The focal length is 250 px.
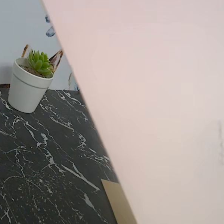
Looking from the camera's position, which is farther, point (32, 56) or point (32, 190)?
point (32, 56)

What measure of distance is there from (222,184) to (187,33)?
0.232 ft

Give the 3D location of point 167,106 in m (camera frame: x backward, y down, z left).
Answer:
(-0.129, -0.002, -0.024)

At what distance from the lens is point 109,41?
0.389 feet

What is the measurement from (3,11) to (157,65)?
0.484 m

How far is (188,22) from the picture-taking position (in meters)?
0.142

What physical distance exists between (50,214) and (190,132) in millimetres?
264

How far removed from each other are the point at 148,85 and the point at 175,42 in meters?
0.025

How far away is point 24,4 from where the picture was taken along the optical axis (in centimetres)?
54.1

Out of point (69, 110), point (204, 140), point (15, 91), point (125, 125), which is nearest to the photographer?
point (125, 125)

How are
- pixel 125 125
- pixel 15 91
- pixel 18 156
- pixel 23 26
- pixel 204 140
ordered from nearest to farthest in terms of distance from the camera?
pixel 125 125, pixel 204 140, pixel 18 156, pixel 15 91, pixel 23 26

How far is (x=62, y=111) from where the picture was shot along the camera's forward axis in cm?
63.4

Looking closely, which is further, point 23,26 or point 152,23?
point 23,26

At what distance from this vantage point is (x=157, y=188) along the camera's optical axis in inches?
4.74

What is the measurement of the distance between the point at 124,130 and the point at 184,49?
0.163 feet

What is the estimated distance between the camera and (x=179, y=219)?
124 millimetres

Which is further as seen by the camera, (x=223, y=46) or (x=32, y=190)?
(x=32, y=190)

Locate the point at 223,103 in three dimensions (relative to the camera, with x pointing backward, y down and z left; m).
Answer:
(-0.146, -0.002, -0.052)

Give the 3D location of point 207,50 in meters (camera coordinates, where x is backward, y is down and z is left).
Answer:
(-0.145, -0.027, -0.044)

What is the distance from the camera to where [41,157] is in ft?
1.410

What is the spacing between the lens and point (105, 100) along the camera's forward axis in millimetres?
113

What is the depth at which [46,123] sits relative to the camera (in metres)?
0.539

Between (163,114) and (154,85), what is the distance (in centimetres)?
1.3
